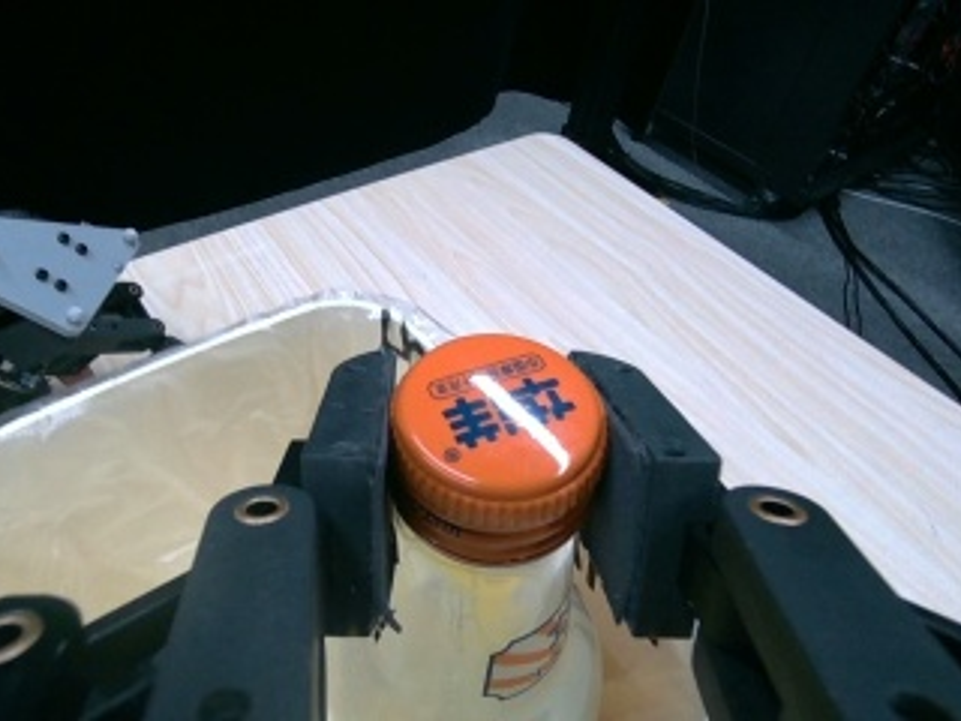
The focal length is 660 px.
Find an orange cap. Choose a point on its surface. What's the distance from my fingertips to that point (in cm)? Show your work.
Where the fingertips would meet: pixel (477, 398), depth: about 11.2 cm
Orange cap: pixel (500, 422), depth: about 8.1 cm
Ahead = object depth - fingertip depth = 8.1 - 11.2 = -3.1 cm
Right of the fingertips: about 0.0 cm
Down from the fingertips: about 0.1 cm
Distance = sqrt(ahead^2 + right^2 + down^2) = sqrt((-3.1)^2 + 0.0^2 + 0.1^2) = 3.1 cm
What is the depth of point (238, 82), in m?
1.170
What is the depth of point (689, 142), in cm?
169.0
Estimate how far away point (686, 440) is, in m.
0.076
